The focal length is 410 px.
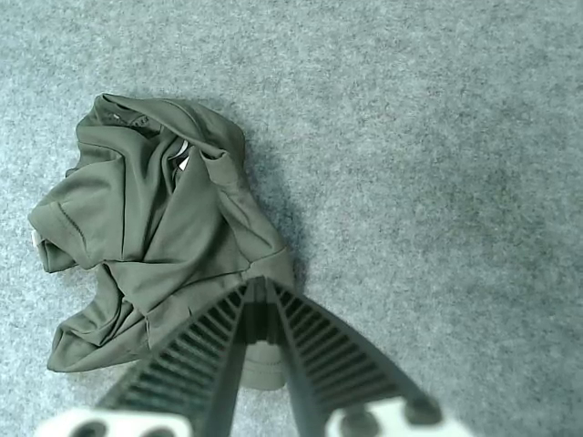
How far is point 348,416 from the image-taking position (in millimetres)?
73

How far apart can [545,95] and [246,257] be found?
237 millimetres

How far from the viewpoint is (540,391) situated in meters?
0.27

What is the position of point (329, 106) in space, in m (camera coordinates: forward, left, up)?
(0.313, -0.030, 0.086)

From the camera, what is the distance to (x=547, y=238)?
27.6cm

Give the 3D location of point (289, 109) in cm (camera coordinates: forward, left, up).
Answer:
(31.9, 0.0, 8.5)

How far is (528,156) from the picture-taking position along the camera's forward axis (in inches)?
11.22

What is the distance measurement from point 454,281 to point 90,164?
280 millimetres

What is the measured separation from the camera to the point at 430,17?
1.009 feet

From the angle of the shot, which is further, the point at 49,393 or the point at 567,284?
the point at 49,393

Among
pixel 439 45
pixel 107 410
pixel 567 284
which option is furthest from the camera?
pixel 439 45

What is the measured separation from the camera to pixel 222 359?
0.09 meters

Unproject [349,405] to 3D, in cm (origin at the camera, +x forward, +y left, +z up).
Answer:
(7.8, -1.1, -3.5)

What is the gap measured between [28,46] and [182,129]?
0.20 metres

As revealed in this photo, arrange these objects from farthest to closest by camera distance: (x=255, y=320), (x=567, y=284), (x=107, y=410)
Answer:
(x=567, y=284)
(x=255, y=320)
(x=107, y=410)

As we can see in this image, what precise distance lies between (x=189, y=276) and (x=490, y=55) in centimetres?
26.8

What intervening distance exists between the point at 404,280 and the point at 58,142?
0.997 ft

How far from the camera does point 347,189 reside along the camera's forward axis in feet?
0.99

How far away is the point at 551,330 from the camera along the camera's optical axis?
27.0cm

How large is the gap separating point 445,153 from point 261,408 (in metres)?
0.23

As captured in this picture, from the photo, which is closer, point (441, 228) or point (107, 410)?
point (107, 410)

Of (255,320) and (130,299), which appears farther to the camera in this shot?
(130,299)

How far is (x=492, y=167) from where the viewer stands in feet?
0.94
